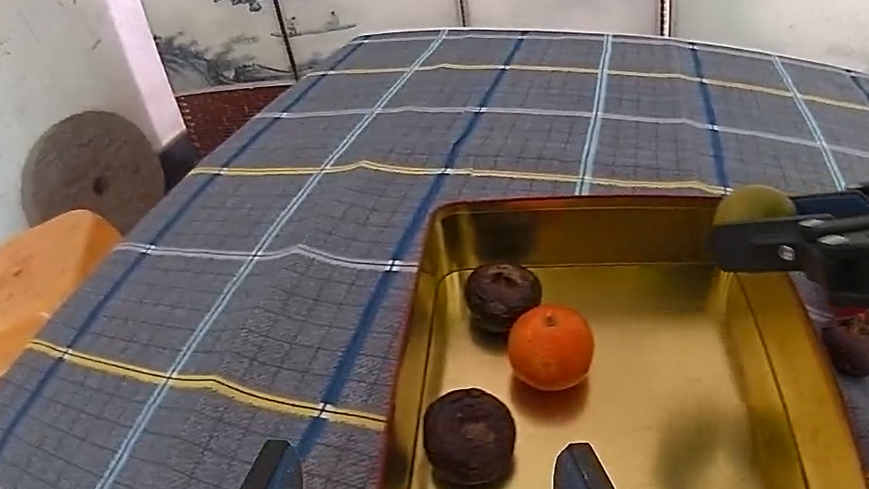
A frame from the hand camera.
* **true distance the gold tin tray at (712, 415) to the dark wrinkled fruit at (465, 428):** 11.7 centimeters
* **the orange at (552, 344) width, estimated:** 3.9 centimeters
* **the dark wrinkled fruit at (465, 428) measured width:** 3.7 centimeters
